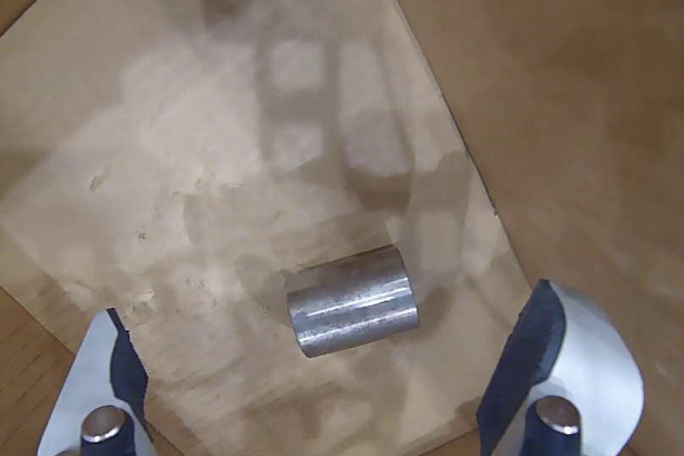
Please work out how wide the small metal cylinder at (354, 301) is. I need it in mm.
57mm

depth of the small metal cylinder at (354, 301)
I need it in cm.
18.4cm

